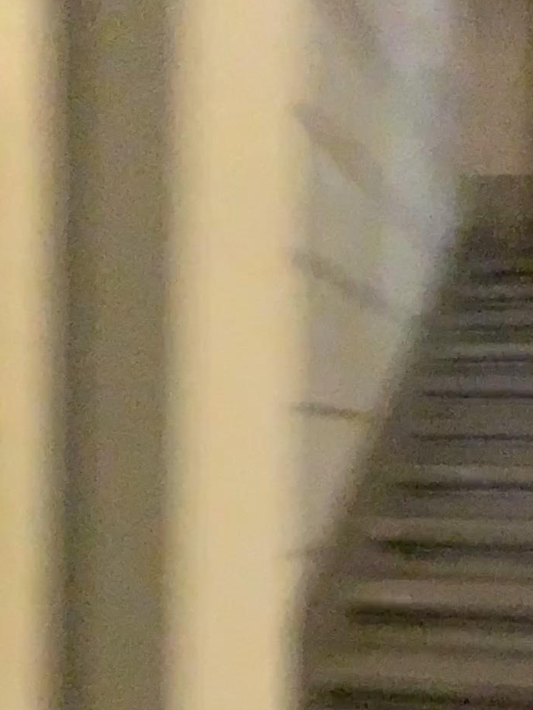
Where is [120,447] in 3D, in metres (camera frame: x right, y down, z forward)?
(-0.09, 0.06, 0.76)

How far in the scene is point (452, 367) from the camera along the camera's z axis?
4.37 meters

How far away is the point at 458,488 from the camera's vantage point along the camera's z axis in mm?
3474

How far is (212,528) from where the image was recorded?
1262 millimetres

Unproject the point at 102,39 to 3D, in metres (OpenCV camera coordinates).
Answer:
(-0.10, -0.19, 0.77)

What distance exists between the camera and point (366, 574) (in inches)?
121

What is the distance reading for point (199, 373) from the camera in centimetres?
118

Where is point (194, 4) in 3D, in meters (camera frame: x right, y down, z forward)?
(-0.06, -0.31, 1.16)

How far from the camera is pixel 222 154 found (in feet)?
4.08

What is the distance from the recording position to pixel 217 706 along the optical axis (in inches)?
50.8

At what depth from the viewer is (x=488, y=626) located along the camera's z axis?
9.24 ft

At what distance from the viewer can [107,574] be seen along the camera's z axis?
0.76 m
